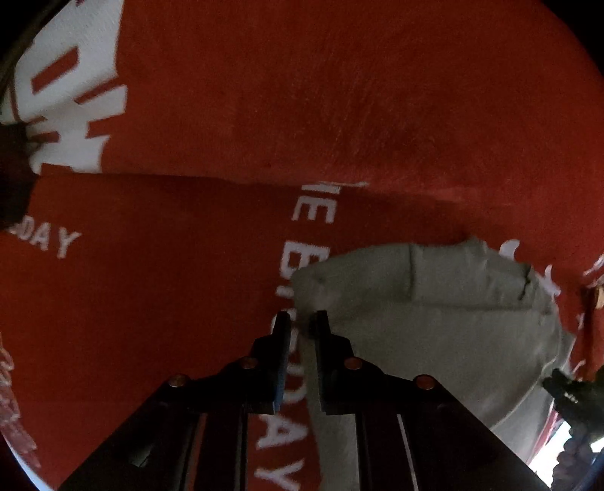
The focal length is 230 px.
**Distance of the spot at <143, 179> from the lens?**
6 in

**i need the depth for the spot at <340, 87>**
4 in

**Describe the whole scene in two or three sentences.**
Red fabric with white printed lettering fills most of the dim view. A grey cloth item with visible seams lies on it toward the lower right, with a black gripper's two fingers at its left edge. Another dark, gripper-like object reaches in from the right.

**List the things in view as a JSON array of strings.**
["red fabric with white lettering", "grey cloth item", "black gripper fingers", "dark gripper-like object at the right edge"]

**Quick one: depth of the spot at <183, 244>?**
6 in

**Along the viewing direction, how far away is the point located at <433, 340>?**
6 in

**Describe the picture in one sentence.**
A black two-fingered gripper is over a grey cloth item lying on red fabric printed with white lettering.

